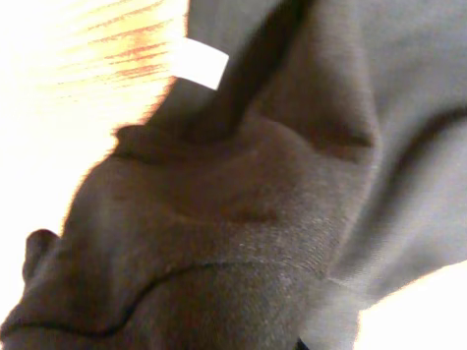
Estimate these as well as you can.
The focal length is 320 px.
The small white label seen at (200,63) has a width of 3.7cm.
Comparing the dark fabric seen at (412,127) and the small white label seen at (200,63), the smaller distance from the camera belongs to the small white label.
